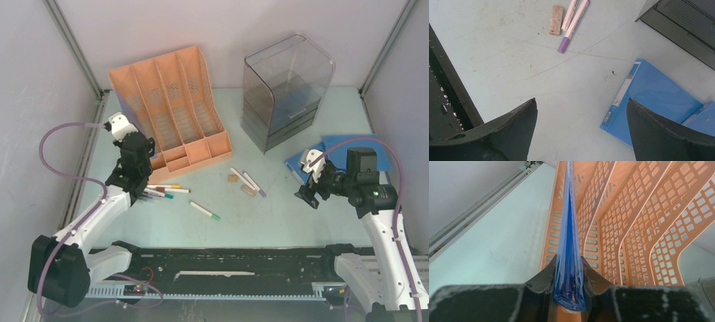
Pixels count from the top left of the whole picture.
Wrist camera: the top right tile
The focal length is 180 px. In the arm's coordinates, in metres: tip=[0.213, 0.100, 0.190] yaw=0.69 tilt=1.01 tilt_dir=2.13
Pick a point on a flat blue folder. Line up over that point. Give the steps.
Flat blue folder: at (649, 98)
Spot straight below the gripper: (561, 101)
Gap right in the image ≈ 0.173 m
Gap up in the image ≈ 0.005 m
Image right, in the arm's axes = (cos(yaw), sin(yaw)) = (cos(0.69), sin(0.69)) = (0.771, 0.637)
Image up, in the arm's axes = (-sin(yaw), cos(yaw)) = (-0.637, 0.771)
Move = gap right × image right + gap up × image up = 0.173 × (0.771, 0.637) + 0.005 × (-0.637, 0.771) = (0.130, 0.114) m
Goal = tip + move = (0.213, 0.100) + (0.130, 0.114) = (0.343, 0.214) m
Length of the move = √(0.130² + 0.114²) = 0.173 m
Lined up to begin with (within 0.02 m)? 0.173 ≥ 0.02, so no
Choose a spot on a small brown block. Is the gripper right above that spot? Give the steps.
Small brown block: at (555, 19)
Spot straight below the gripper: (561, 101)
Gap right in the image ≈ -0.015 m
Gap up in the image ≈ 0.150 m
Image right, in the arm's axes = (cos(yaw), sin(yaw)) = (cos(0.69), sin(0.69)) = (0.771, 0.637)
Image up, in the arm's axes = (-sin(yaw), cos(yaw)) = (-0.637, 0.771)
Move = gap right × image right + gap up × image up = -0.015 × (0.771, 0.637) + 0.150 × (-0.637, 0.771) = (-0.107, 0.106) m
Goal = tip + move = (0.213, 0.100) + (-0.107, 0.106) = (0.106, 0.206) m
Length of the move = √((-0.107)² + 0.106²) = 0.151 m
Lined up (within 0.02 m)? 0.151 ≥ 0.02, so no
